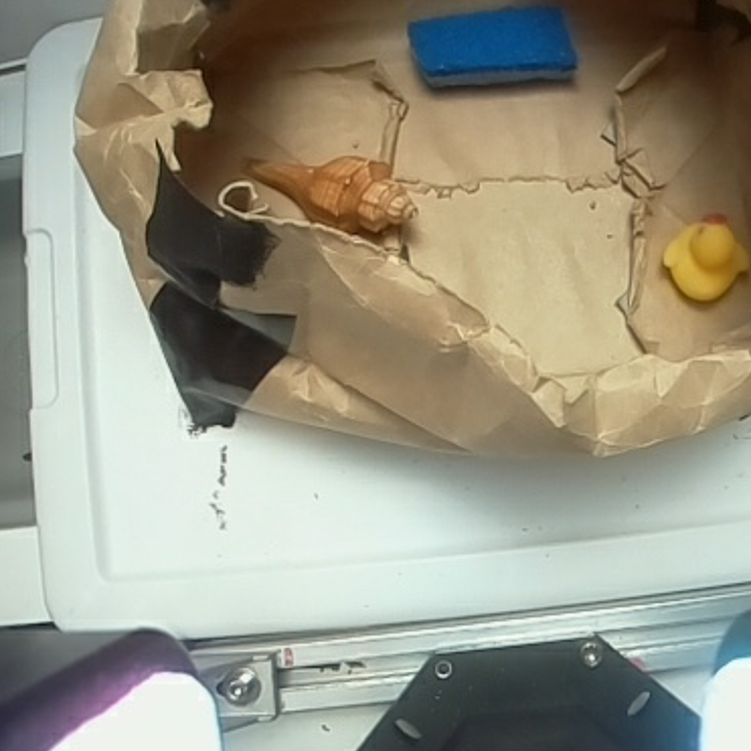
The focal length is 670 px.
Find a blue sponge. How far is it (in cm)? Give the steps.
Position in the image: (494, 45)
Edge pixels: (414, 52), (572, 40)
Span in the image = √((572 - 414)² + (52 - 40)²) = 158 px
Real span ≈ 6.9 cm
Distance from the camera = focal length × real span / span in the image = 670 × 6.9 / 158 = 29.3 cm
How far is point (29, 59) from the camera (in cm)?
31.1
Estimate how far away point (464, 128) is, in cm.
30.0
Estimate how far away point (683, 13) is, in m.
0.293
